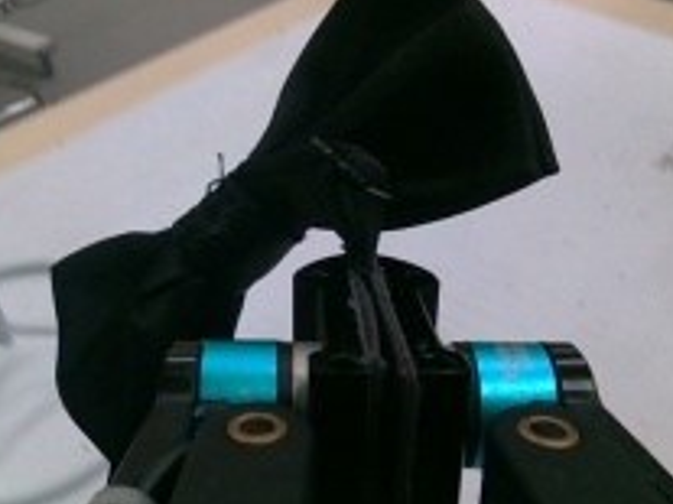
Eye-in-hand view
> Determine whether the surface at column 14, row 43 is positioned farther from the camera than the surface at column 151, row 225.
Yes
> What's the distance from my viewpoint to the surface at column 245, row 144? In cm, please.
43.8
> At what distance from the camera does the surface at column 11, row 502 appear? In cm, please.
25.7
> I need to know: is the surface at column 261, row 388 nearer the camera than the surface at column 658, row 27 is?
Yes
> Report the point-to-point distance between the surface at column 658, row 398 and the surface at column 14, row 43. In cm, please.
183.6
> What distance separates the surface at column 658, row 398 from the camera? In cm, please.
31.1
